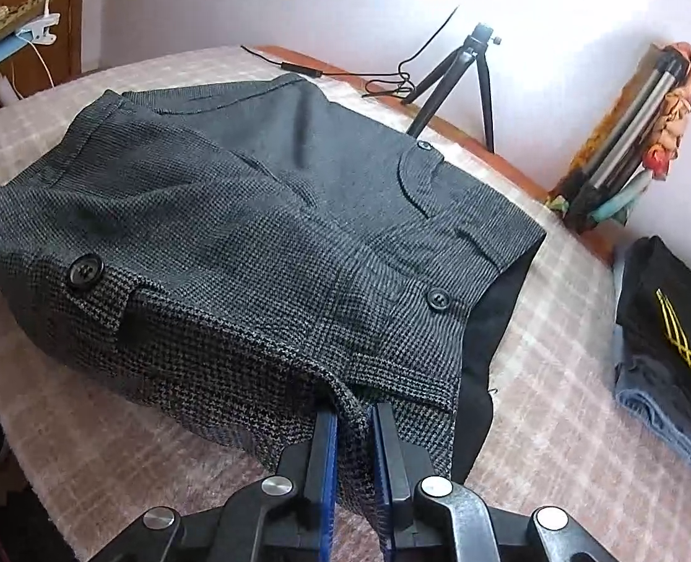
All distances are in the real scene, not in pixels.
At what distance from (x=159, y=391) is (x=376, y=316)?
0.381 feet

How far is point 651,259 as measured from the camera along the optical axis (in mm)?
311

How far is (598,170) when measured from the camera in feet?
1.271

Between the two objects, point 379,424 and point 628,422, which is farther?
point 628,422

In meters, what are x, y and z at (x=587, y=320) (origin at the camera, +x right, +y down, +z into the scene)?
(0.242, 0.035, 0.324)

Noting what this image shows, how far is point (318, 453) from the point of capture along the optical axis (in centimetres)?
8.3

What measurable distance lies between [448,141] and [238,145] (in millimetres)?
298

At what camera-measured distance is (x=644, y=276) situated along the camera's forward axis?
0.952ft

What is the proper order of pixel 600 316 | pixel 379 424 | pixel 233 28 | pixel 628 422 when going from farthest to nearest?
1. pixel 233 28
2. pixel 600 316
3. pixel 628 422
4. pixel 379 424

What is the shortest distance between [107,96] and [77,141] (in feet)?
0.185

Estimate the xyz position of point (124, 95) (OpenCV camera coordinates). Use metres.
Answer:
(-0.229, -0.198, 0.315)

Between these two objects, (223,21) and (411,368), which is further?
(223,21)

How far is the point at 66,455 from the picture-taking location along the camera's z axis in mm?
138

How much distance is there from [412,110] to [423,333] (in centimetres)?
45.1

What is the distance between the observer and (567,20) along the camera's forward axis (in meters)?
0.361

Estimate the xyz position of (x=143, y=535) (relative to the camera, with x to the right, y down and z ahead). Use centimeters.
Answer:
(-3.8, 4.7, 5.2)

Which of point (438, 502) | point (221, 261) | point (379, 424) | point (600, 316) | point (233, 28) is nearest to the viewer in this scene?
point (438, 502)

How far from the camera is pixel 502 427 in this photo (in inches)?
8.59

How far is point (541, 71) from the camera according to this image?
0.427 m

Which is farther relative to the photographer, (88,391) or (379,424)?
(88,391)

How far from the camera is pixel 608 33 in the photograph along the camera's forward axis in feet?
1.091

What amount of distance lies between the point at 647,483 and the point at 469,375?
0.695 ft

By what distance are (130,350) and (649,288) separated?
0.372 metres
